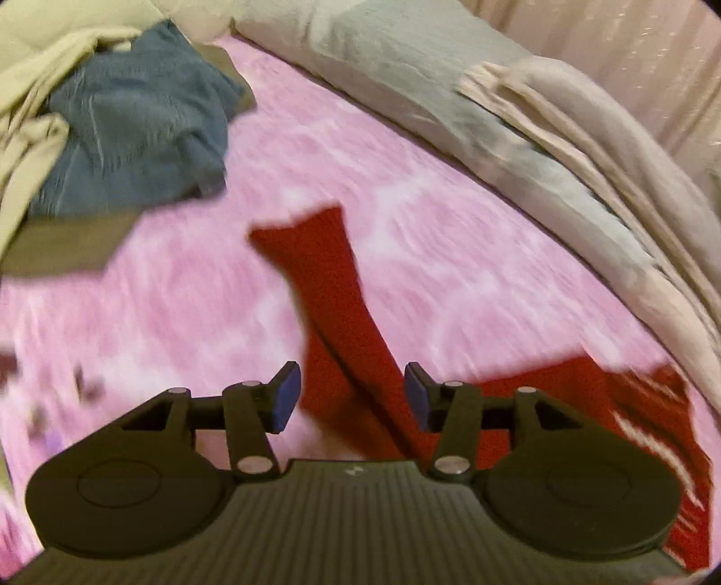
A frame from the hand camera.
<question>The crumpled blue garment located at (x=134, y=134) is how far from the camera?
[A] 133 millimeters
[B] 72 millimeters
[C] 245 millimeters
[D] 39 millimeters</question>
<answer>C</answer>
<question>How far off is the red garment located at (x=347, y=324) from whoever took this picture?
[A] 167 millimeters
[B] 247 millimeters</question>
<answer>B</answer>
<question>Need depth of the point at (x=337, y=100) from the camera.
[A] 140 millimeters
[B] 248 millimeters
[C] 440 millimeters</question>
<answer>C</answer>
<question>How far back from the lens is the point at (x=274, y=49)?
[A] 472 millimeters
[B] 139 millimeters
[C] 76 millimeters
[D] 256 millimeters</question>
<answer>A</answer>
